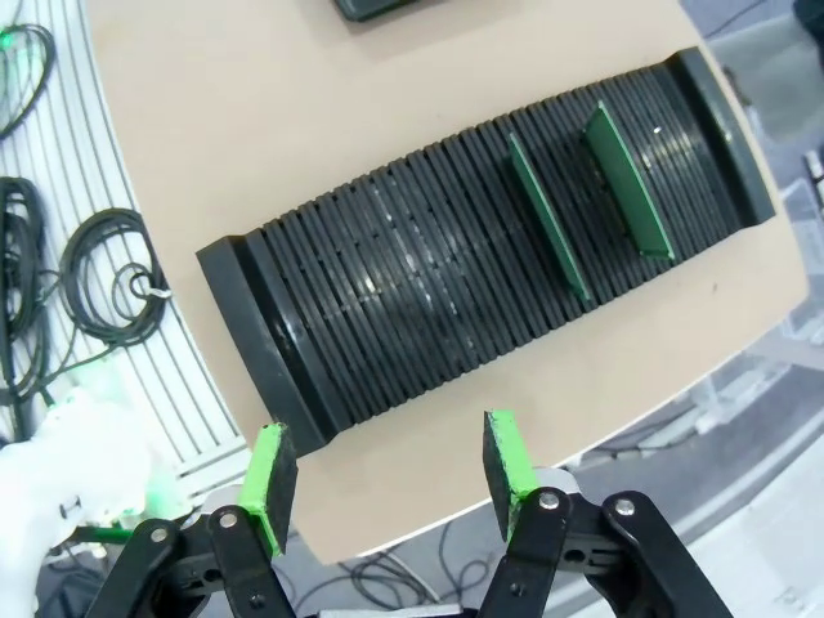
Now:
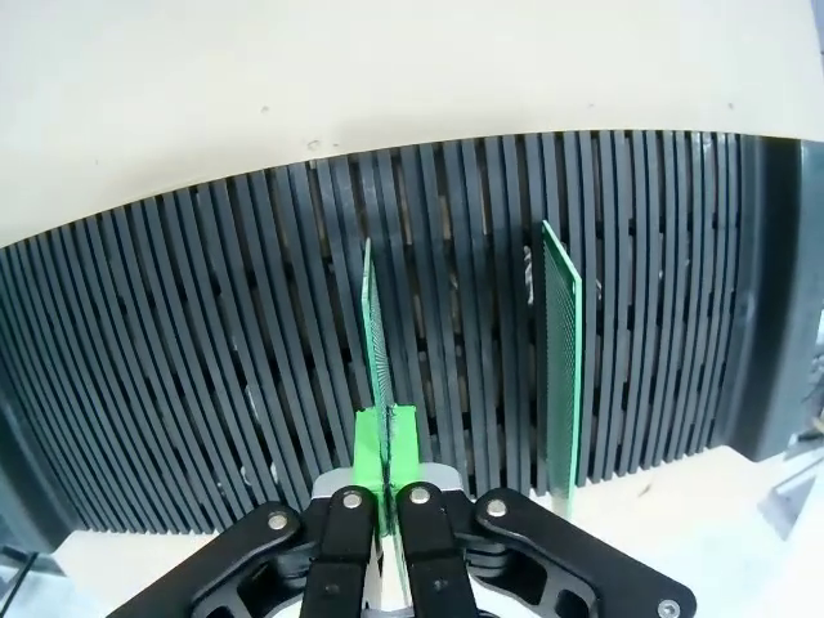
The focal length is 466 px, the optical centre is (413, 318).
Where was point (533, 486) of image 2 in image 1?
[642, 280]
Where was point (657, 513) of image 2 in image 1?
[733, 308]
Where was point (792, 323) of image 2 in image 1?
[727, 138]
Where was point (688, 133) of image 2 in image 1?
[626, 74]
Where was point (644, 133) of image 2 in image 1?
[606, 81]
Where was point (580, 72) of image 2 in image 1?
[567, 69]
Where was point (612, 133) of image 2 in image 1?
[592, 86]
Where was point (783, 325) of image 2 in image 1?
[723, 141]
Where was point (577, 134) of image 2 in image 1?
[578, 91]
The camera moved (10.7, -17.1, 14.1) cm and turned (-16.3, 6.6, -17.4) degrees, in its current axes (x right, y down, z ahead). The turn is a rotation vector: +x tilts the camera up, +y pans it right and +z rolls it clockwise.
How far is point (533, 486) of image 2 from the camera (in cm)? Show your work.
Same point in image 1: (642, 280)
Lens distortion: too large to triangulate
Estimated depth ~ 23.0 cm
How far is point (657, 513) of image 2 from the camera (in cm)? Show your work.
Same point in image 1: (733, 308)
Lens distortion: too large to triangulate
Estimated depth ~ 27.7 cm
